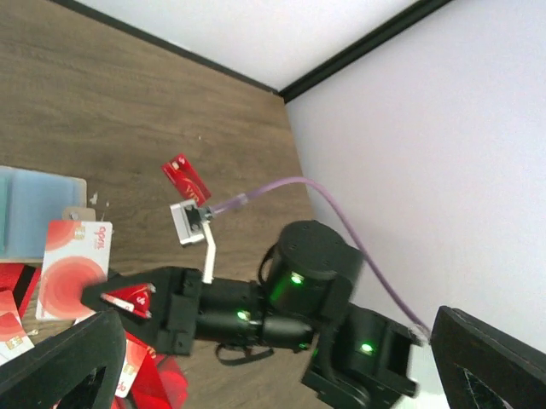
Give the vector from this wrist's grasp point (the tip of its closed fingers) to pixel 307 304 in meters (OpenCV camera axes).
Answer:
(0.024, 0.041, 0.165)

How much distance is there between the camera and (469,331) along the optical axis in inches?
3.05

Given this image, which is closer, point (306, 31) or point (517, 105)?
point (517, 105)

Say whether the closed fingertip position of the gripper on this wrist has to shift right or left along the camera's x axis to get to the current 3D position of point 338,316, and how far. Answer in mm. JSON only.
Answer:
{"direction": "right", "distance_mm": 47}

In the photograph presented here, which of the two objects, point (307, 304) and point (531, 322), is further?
point (531, 322)

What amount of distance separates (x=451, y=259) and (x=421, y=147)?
0.787 feet

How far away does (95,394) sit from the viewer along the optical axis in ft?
0.27

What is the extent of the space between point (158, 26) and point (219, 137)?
0.22m

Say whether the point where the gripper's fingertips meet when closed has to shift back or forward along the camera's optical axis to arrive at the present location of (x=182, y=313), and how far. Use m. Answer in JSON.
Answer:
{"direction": "forward", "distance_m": 0.163}

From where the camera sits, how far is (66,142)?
1.355ft

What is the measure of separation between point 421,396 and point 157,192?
40.9 centimetres

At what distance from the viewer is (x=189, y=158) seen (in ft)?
1.84

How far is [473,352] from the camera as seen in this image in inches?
2.98

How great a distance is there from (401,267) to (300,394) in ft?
1.10

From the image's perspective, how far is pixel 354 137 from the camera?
2.644 ft

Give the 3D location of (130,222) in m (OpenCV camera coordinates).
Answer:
(-0.195, 0.021, 0.446)

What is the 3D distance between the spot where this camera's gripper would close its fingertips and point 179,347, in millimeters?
187

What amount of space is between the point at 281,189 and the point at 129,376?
46.1cm

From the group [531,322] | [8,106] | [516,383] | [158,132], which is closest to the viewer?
[516,383]

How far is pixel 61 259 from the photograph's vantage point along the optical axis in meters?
0.29

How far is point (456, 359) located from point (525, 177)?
66.1 centimetres

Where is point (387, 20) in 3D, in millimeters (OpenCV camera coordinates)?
(246, -415, 733)

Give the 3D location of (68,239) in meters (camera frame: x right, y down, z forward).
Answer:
(-0.184, 0.028, 0.293)

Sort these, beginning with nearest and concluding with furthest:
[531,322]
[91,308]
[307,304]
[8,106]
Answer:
[307,304] → [91,308] → [8,106] → [531,322]

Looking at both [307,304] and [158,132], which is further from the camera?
[158,132]

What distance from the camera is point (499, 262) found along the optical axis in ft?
2.03

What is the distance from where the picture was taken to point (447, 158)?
0.68m
